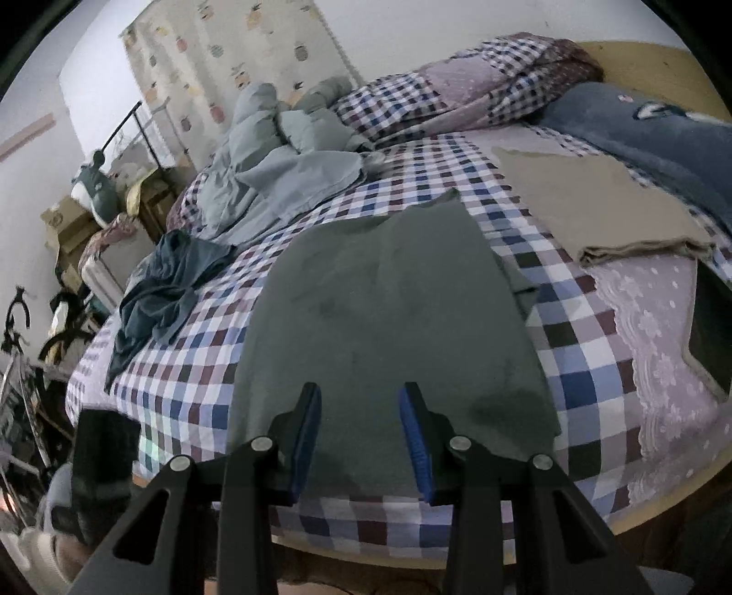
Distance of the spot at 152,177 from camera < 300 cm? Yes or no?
yes

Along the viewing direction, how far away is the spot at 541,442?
12 cm

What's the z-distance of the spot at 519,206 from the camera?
34 cm

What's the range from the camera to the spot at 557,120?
58 cm

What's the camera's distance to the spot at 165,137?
118 cm

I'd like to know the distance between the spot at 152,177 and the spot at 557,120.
201 cm

